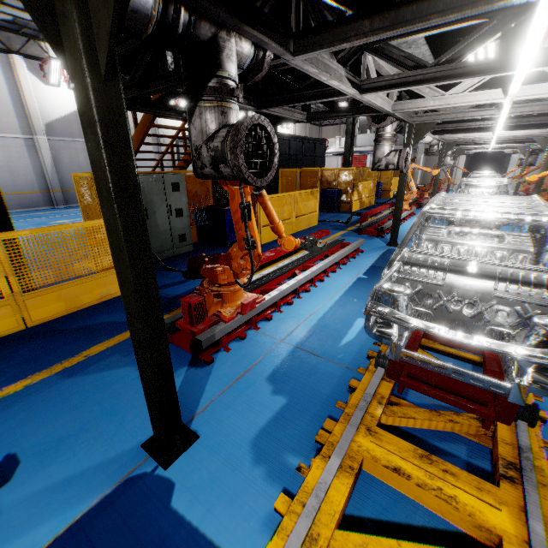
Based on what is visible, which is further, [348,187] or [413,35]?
[348,187]

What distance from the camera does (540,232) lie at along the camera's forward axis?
4477 mm

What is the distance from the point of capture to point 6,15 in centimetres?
1314

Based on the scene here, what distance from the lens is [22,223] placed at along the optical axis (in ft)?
41.1

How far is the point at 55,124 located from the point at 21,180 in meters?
3.93

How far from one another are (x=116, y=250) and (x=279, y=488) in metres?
2.15

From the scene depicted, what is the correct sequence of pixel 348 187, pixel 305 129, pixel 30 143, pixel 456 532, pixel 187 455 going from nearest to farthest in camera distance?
pixel 456 532 → pixel 187 455 → pixel 348 187 → pixel 30 143 → pixel 305 129

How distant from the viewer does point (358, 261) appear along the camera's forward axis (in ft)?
23.7

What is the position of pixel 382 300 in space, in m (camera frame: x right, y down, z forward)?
(1.23, 0.30, 3.11)

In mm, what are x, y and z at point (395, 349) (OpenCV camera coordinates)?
(1173, 734, 2652)

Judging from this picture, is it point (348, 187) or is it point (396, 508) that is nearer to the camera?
point (396, 508)

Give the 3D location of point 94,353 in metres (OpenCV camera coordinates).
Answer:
(-2.45, 1.08, 3.74)

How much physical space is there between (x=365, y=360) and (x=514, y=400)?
1.56m

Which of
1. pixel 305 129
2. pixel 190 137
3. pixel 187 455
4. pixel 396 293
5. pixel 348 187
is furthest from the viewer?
pixel 305 129

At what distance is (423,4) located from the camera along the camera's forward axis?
7.10ft

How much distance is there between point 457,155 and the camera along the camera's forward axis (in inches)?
770

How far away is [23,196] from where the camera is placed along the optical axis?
16.1m

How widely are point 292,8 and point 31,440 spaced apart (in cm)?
478

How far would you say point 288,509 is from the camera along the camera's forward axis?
1824mm

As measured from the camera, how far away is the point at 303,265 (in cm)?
645

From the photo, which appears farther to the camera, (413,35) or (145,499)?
(413,35)

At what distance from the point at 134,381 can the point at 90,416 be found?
1.76ft

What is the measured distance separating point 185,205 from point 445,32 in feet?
21.3
